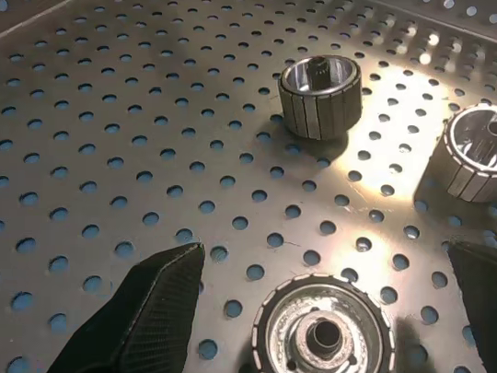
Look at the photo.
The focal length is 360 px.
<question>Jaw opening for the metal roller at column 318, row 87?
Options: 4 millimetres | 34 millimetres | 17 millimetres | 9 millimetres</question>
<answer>34 millimetres</answer>
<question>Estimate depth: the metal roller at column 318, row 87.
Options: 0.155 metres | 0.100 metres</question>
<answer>0.155 metres</answer>
